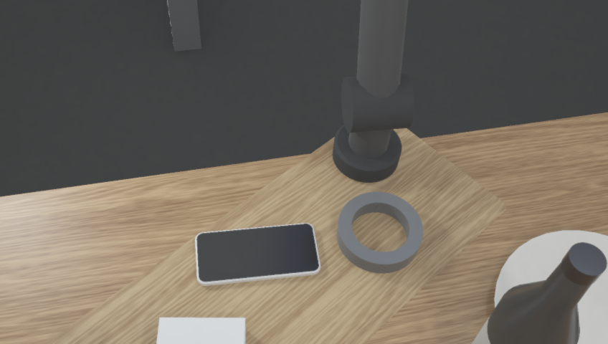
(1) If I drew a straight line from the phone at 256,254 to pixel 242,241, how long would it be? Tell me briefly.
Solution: About 2.5 centimetres, straight-line.
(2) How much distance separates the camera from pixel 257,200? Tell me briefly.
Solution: It's about 90.2 centimetres away.
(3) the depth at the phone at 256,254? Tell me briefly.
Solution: Around 84.2 centimetres.
